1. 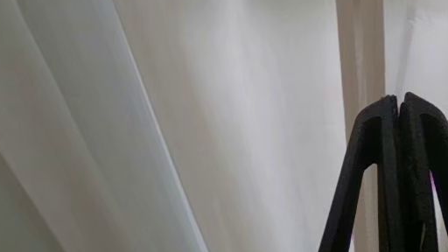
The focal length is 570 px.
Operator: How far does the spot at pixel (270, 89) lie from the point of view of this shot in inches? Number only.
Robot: 23
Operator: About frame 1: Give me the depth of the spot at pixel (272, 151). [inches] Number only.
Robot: 26
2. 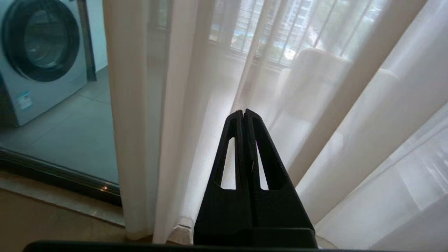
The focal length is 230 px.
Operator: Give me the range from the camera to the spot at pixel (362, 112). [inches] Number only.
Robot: 19
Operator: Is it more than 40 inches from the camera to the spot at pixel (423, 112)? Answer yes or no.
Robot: no
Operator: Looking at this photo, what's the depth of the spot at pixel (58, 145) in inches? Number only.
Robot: 43
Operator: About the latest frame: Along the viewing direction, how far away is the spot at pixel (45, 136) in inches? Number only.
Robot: 43
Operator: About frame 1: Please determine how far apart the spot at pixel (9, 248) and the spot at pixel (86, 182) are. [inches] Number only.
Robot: 7
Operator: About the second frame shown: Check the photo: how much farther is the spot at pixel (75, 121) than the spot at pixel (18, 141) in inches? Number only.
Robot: 6
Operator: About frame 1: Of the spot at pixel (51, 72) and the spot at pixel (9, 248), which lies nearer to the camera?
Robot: spot at pixel (51, 72)
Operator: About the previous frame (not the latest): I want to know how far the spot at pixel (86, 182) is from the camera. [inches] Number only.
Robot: 27
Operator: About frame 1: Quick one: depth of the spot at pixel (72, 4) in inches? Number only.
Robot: 22
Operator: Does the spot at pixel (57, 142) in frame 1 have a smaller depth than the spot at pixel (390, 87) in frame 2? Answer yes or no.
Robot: no
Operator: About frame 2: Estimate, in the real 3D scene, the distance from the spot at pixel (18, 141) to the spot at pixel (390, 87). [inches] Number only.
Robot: 57
